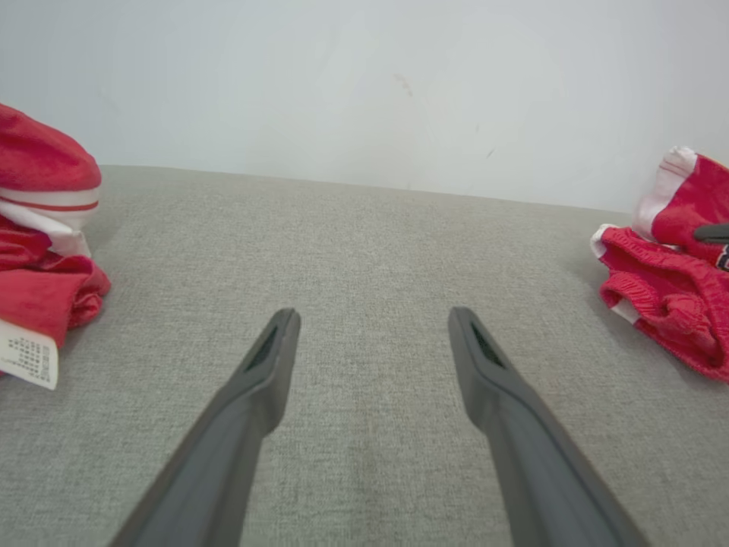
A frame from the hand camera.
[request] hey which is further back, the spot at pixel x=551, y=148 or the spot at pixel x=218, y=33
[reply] The spot at pixel x=551, y=148
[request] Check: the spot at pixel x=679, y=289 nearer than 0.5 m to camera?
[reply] Yes
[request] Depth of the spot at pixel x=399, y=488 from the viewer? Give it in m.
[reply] 0.152 m
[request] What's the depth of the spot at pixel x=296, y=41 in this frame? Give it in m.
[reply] 0.484 m
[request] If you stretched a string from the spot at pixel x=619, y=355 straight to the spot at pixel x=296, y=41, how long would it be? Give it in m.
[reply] 0.505 m
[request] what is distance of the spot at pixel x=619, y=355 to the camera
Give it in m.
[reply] 0.223 m
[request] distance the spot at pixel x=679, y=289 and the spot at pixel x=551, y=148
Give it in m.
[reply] 0.452 m
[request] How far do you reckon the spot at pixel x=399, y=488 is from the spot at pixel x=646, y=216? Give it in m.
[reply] 0.243 m
